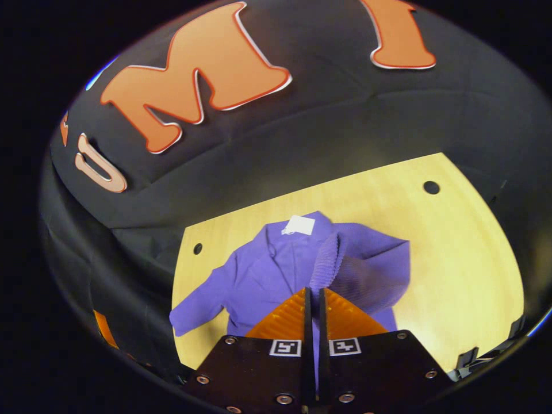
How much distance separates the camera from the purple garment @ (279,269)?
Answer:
44.2 cm
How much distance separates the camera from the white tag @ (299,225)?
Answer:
51.3 cm
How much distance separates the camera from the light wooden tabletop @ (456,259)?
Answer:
24.6 cm
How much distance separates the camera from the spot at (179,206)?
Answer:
61.0 cm
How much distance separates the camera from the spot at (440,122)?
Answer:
29.1 cm
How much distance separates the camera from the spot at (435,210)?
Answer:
34.6 cm
